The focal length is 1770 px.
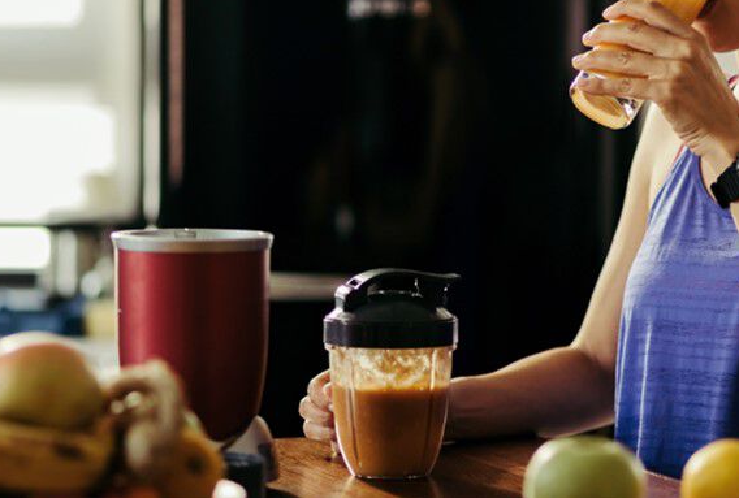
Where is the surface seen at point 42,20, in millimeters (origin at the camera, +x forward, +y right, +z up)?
(4177, -764, 536)

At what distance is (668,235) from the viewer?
79.4 inches

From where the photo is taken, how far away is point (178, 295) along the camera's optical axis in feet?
5.03

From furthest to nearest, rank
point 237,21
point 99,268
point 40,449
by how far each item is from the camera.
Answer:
point 99,268
point 237,21
point 40,449

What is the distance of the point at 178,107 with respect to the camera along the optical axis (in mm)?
3346

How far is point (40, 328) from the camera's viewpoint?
140 inches

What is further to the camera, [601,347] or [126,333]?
[601,347]

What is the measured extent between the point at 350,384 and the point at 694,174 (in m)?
0.59

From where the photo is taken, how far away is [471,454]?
5.94 feet

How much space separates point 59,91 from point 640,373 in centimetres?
246

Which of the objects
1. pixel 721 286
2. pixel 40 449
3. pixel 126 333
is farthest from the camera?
pixel 721 286

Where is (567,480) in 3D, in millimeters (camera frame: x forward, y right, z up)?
(1238, 139, -162)

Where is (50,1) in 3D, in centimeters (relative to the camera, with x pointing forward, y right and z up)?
(417, -74, 58)

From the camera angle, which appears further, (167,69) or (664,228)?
(167,69)

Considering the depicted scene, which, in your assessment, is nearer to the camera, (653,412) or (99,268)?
(653,412)

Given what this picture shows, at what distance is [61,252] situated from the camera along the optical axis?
3936mm

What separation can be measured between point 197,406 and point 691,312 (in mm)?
651

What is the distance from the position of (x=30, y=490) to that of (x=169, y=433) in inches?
3.9

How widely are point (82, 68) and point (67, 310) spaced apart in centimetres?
81

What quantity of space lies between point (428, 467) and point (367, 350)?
131mm

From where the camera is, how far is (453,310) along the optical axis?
10.6 feet

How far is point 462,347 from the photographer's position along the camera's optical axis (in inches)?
128

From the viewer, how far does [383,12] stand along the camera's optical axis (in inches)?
129
